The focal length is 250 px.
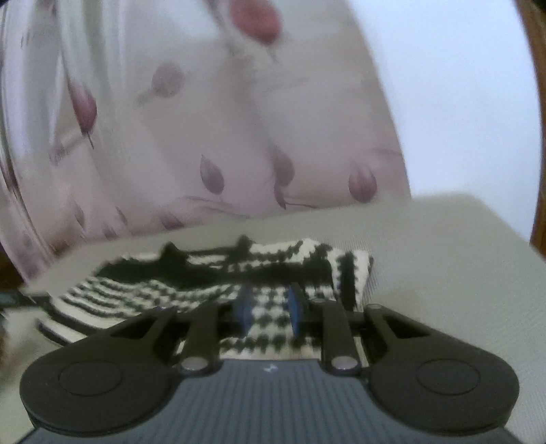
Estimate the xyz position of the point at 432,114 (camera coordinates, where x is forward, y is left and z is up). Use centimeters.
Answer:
(35.8, -28.2, 21.3)

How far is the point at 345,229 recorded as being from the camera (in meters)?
0.405

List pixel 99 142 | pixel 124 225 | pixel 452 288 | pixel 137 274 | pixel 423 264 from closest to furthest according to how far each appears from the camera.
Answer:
pixel 452 288, pixel 423 264, pixel 137 274, pixel 99 142, pixel 124 225

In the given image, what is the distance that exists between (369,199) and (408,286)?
0.791 ft

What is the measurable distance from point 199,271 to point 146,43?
47.2cm

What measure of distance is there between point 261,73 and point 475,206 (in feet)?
1.460

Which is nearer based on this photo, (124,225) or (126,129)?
(126,129)

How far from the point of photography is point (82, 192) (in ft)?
1.974

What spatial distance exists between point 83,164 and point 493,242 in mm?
920

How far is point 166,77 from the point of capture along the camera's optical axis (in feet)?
1.346

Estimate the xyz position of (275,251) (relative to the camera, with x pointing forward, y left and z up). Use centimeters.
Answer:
(37.8, -0.3, -2.6)

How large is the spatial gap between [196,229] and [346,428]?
55.3 centimetres

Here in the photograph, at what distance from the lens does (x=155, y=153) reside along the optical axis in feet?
1.627

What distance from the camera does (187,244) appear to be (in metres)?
0.496

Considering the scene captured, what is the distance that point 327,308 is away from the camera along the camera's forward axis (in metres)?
0.088

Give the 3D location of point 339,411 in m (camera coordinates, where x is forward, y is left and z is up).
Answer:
(0.042, -0.013, -0.036)

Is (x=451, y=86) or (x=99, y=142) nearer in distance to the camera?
(x=451, y=86)

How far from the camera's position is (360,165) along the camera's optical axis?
430 millimetres

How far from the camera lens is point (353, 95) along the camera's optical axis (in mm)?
363

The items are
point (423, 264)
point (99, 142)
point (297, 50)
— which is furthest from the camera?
point (99, 142)

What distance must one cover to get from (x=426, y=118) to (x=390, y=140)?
0.085 metres

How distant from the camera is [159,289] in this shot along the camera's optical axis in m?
0.333
